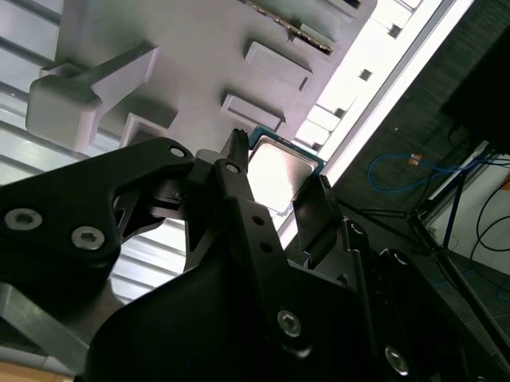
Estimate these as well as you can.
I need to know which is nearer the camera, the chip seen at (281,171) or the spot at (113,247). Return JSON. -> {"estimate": "spot at (113,247)"}
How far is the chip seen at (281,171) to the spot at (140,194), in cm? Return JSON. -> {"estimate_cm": 7.2}
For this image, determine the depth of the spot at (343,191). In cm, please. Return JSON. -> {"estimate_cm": 136.7}
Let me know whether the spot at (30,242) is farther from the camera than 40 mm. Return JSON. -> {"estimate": true}
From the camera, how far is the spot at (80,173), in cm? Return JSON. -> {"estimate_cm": 8.0}
